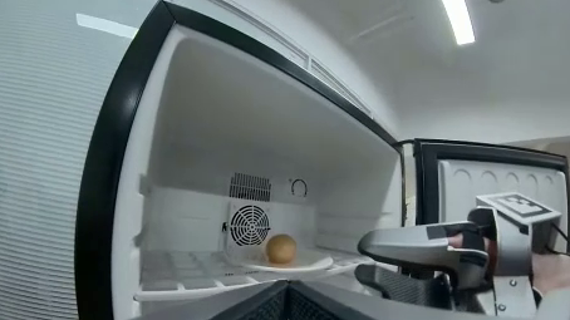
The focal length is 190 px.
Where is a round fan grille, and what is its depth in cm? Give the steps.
Pixel: (249, 225)
Edges: (249, 205), (249, 245)
Size in pixels = 245 - 205 = 40 px
Actual size ≈ 7.6 cm
Depth = focal length * actual size / size in pixels = 190 * 7.6 / 40 = 36.1 cm
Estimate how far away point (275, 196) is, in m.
0.397
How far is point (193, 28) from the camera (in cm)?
10.8
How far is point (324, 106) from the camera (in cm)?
19.5
